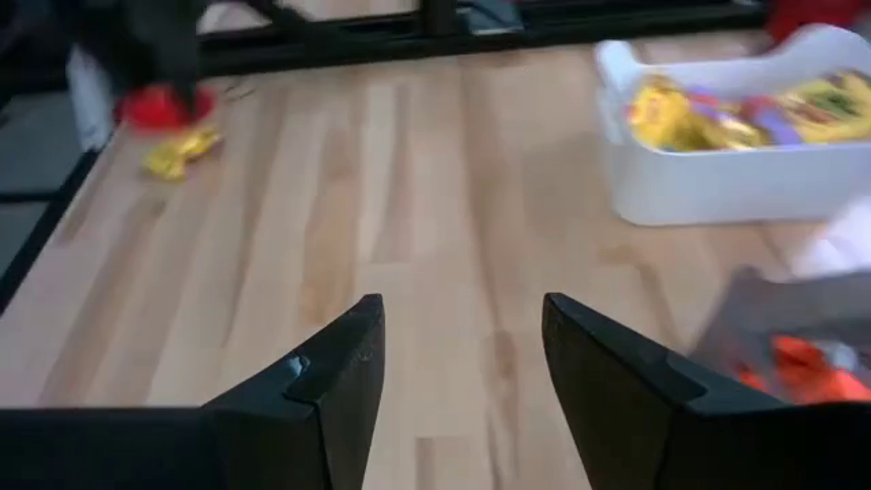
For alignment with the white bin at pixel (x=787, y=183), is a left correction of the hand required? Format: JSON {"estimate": false}
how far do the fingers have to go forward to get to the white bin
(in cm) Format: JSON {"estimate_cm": 19.6}
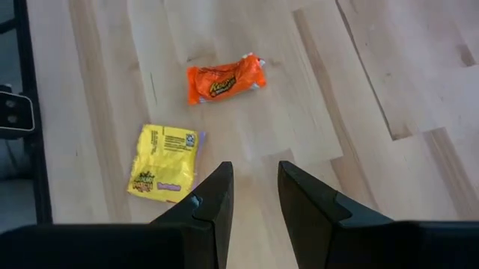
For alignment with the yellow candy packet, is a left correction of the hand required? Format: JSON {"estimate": true}
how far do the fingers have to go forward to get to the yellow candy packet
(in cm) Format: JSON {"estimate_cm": 13.3}
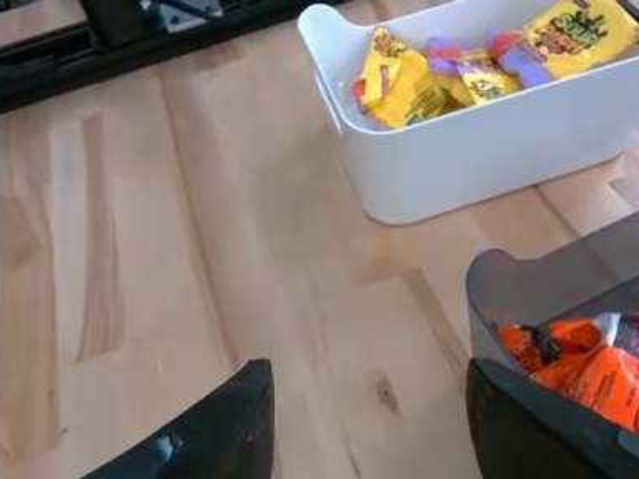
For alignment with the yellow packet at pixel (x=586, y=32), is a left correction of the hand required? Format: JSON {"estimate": false}
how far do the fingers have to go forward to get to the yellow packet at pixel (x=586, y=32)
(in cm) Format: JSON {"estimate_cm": 26.9}
